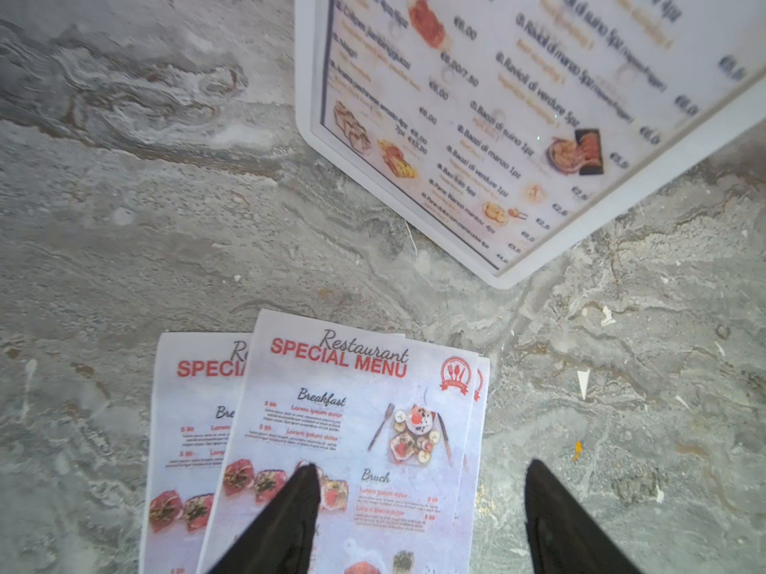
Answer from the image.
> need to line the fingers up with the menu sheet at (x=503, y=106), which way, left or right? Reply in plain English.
Right.
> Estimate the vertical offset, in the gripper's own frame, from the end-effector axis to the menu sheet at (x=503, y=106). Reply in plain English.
Go 9.2 cm up.
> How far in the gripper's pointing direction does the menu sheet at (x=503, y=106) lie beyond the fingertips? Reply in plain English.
I'd say 8.1 cm.
